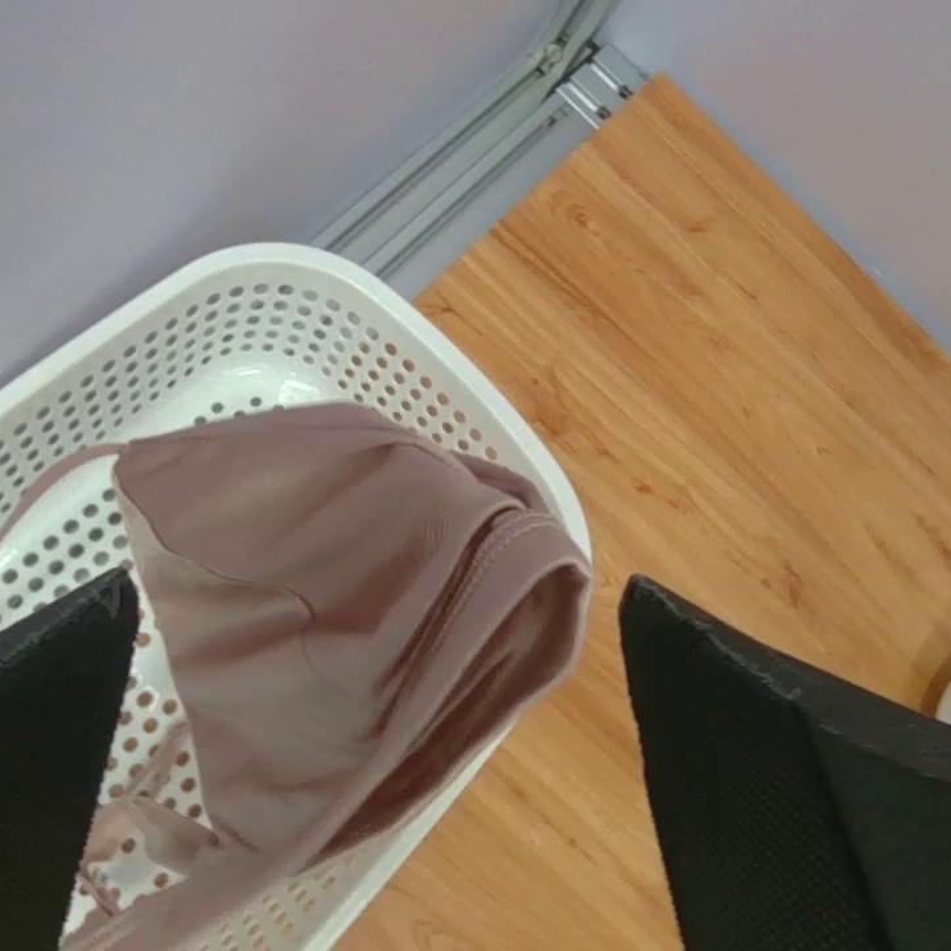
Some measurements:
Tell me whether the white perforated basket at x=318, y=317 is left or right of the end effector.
Left.
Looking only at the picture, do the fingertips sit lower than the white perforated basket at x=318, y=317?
Yes.
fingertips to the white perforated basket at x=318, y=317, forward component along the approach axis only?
25.7 cm.
